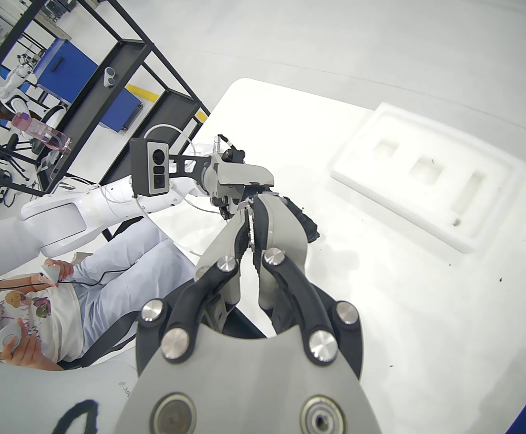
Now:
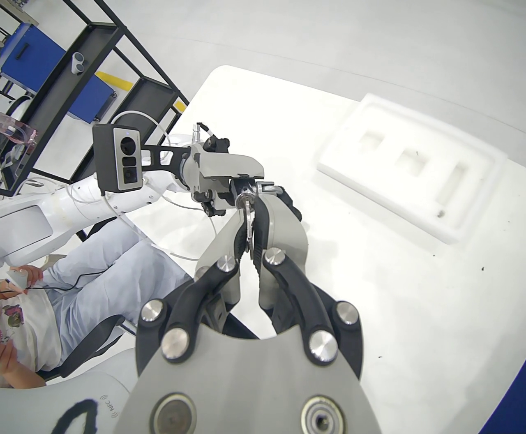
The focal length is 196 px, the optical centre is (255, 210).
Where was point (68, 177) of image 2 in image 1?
[97, 181]
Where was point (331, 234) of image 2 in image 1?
[344, 241]
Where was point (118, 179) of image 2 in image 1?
[149, 185]
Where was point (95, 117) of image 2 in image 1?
[123, 126]
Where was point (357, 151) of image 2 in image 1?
[371, 159]
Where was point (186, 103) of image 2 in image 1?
[207, 114]
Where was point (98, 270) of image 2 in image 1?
[122, 268]
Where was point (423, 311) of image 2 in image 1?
[438, 322]
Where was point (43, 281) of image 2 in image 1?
[72, 276]
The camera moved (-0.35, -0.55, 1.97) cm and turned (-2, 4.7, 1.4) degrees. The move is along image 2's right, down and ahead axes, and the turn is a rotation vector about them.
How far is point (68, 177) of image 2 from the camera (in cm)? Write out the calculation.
Match in image 1: (97, 181)
Lens distortion: too large to triangulate
Estimated depth ~ 180.2 cm
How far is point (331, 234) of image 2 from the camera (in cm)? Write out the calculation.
Match in image 1: (344, 241)
Lens distortion: small
Corrected for the turn = (344, 241) rotated by (2, -4.7, -1.4) degrees = (326, 231)
Shift in x = 326 - 331 = -5 px, too small to triangulate
Estimated depth ~ 43.3 cm
